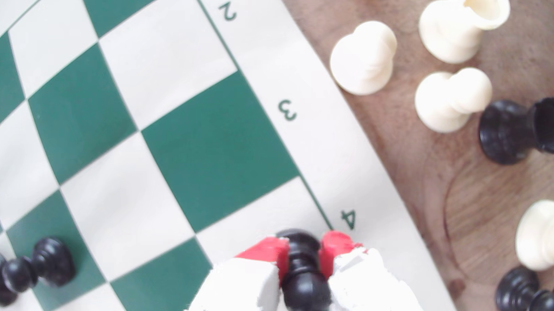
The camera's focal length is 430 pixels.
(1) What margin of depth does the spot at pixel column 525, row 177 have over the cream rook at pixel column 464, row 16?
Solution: 2.5 centimeters
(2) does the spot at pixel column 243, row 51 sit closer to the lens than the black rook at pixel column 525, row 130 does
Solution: no
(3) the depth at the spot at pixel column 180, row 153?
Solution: 12.7 centimeters
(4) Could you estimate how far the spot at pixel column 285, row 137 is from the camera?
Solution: 12.5 centimeters
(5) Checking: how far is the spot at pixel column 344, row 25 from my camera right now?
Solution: 12.6 centimeters
